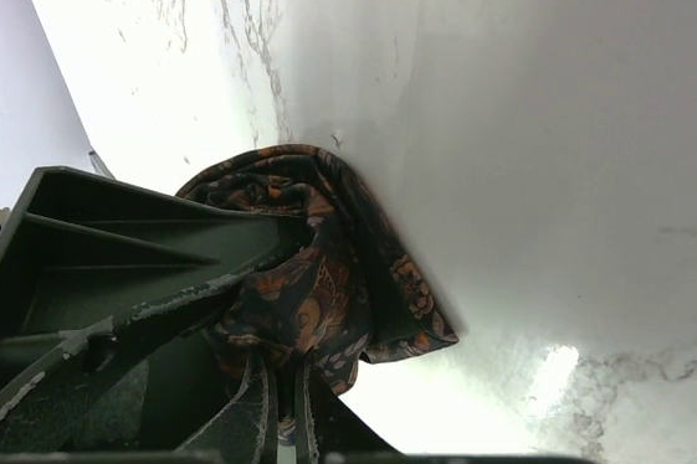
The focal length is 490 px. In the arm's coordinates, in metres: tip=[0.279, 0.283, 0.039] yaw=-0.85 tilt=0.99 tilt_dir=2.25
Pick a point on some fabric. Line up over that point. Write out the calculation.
Fabric: pixel (306, 307)
Going straight down, the gripper lands at: (378, 314)
Offset right in the image ≈ 0.002 m
Offset up in the image ≈ 0.027 m
Image right, in the arm's axes = (cos(yaw), sin(yaw)) = (cos(-0.85), sin(-0.85)) = (0.660, -0.751)
Image up, in the arm's axes = (-sin(yaw), cos(yaw)) = (0.751, 0.660)
Move = offset right · image right + offset up · image up = 0.002 · (0.660, -0.751) + 0.027 · (0.751, 0.660) = (0.022, 0.016) m
New position = tip + move = (0.279, 0.283) + (0.022, 0.016) = (0.301, 0.299) m
Length of the move = √(0.022² + 0.016²) = 0.027 m
Lined up already (within 0.02 m)? 0.027 ≥ 0.02, so no
